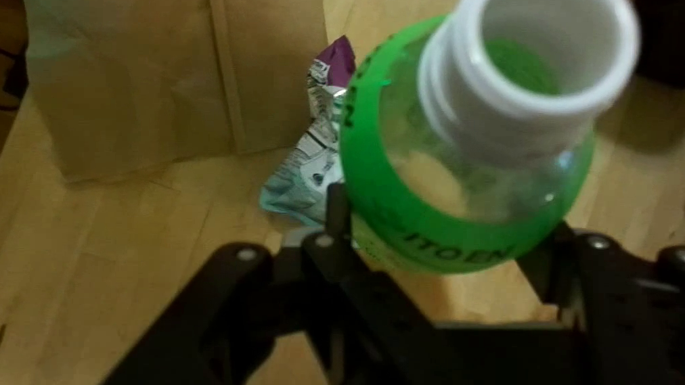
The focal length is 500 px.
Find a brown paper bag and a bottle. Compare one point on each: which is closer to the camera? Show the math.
Brown paper bag: pixel (174, 13), depth ≈ 33.9 cm
Bottle: pixel (482, 92), depth ≈ 7.9 cm
Depths: 7.9 < 33.9
Closer to the camera: bottle
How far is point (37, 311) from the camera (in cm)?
33.2
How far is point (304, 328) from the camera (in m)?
0.121
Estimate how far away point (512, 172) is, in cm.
9.9
